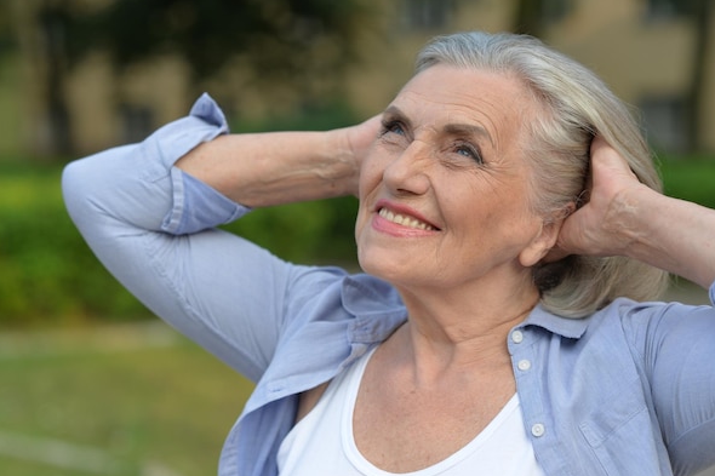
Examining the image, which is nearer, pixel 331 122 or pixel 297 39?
pixel 331 122

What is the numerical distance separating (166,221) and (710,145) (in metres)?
22.3

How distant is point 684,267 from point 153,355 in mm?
6748

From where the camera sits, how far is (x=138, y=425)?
21.0 ft

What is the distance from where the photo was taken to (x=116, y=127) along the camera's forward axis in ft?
90.2

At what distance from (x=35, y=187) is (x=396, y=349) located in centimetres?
831

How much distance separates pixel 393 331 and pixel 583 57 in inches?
897

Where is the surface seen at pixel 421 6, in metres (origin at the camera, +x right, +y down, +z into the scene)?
(1.44, -5.23, 25.17)

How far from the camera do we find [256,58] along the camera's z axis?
22.2 metres

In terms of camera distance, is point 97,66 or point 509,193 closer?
point 509,193

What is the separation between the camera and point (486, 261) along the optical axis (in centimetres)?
196

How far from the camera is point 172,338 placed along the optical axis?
28.9ft

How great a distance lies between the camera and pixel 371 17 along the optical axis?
888 inches

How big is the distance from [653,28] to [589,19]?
4.51 ft

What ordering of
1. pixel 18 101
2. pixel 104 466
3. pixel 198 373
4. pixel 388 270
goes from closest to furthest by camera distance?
1. pixel 388 270
2. pixel 104 466
3. pixel 198 373
4. pixel 18 101

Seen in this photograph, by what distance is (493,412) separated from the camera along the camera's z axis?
1.90 meters

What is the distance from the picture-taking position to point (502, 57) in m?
2.00

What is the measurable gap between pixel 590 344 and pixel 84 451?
455 cm

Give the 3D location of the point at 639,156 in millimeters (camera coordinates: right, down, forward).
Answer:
(507, -146, 2005)

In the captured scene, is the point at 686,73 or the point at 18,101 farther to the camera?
the point at 18,101

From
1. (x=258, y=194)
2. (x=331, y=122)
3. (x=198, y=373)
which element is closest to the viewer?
(x=258, y=194)

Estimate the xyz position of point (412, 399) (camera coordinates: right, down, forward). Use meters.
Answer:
(0.10, 0.29, 2.03)

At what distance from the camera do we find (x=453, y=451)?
6.20 feet
